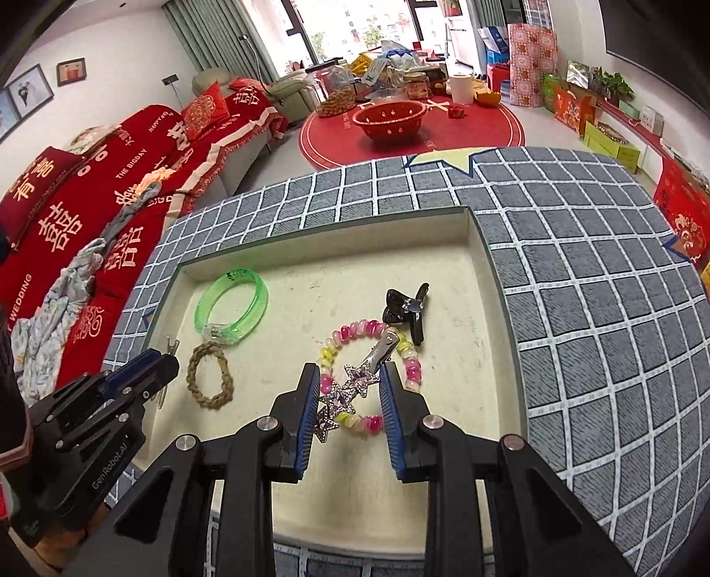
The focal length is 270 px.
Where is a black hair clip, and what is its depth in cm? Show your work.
Location: (403, 309)
Endpoints: (384, 310), (422, 314)
Size in the image = √((422 − 384)² + (314 − 310)²) = 38 px
Actual size ≈ 2.5 cm
Depth = focal length × actual size / size in the image = 270 × 2.5 / 38 = 17.8 cm
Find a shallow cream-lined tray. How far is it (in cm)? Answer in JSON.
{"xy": [331, 277], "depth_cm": 21.8}
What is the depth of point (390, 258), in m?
0.212
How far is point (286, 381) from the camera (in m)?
0.179
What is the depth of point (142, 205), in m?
0.886
